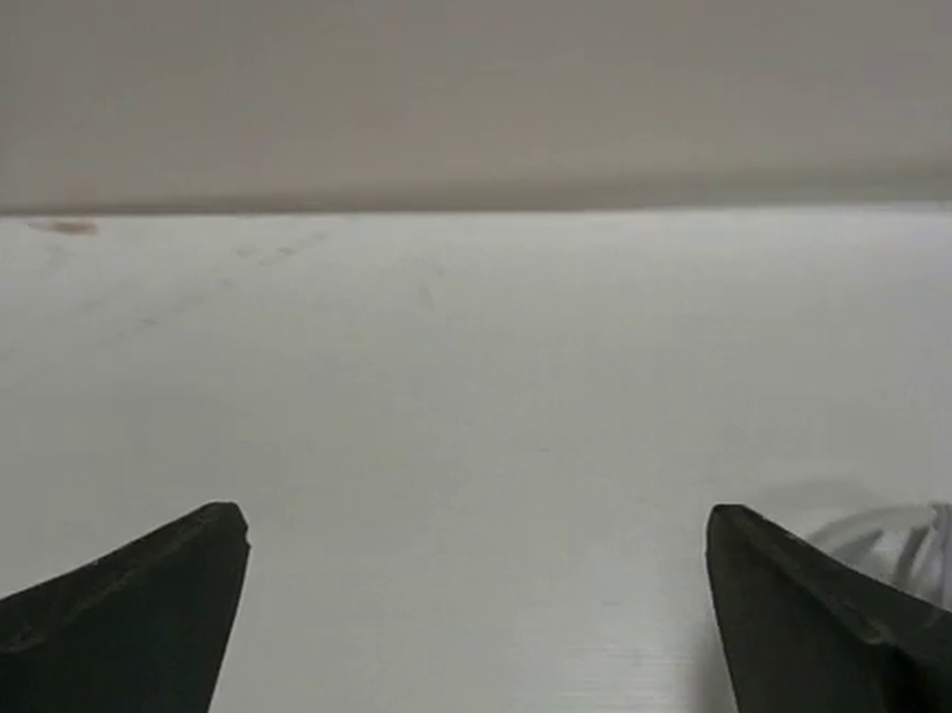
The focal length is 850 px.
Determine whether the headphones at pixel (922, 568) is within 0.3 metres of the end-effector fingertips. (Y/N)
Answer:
N.
